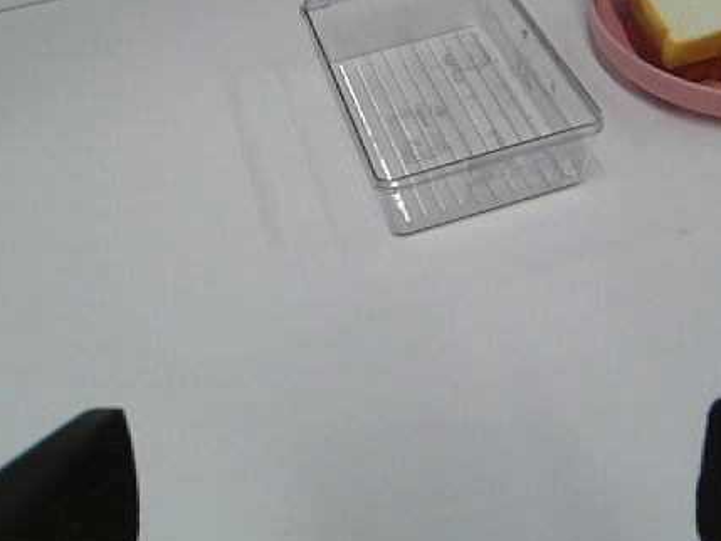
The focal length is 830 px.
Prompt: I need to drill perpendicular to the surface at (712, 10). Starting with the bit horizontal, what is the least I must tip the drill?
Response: 84°

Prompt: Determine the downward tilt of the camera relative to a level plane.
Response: 51°

